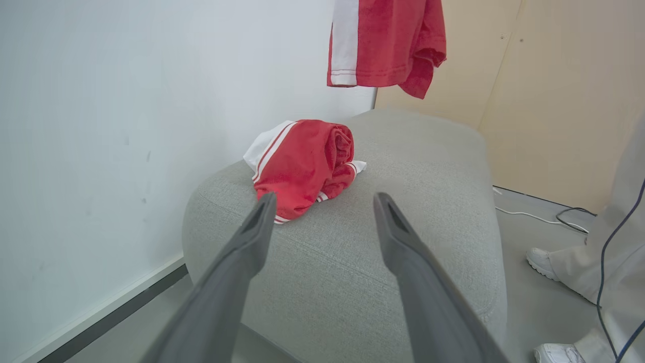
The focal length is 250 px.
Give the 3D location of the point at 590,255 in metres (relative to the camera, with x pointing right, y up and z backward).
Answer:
(0.845, -0.207, -0.732)

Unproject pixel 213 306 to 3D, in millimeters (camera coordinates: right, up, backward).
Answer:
(-30, -30, -63)

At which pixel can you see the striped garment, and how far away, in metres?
(383, 46), 0.279 metres

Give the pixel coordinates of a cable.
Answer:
(528, 215)

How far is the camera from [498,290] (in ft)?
1.075

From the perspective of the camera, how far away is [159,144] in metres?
0.491

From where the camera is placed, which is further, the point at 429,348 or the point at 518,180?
the point at 518,180

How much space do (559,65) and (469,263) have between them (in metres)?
1.319

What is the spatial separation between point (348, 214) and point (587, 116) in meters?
1.449

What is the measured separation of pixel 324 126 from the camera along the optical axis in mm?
387

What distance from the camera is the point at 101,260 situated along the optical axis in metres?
0.452

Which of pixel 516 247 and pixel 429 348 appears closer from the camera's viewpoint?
pixel 429 348

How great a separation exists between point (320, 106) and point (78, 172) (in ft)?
2.634

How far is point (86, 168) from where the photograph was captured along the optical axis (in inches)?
15.41

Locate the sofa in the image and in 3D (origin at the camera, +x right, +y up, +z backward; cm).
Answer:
(353, 261), at (3.9, -9.7, -33.4)

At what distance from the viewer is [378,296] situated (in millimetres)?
314

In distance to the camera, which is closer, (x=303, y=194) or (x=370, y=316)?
(x=370, y=316)

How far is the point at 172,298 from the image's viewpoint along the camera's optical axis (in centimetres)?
57.1

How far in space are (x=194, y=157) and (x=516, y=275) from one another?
108.1 centimetres

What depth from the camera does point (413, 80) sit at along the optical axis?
32.7cm
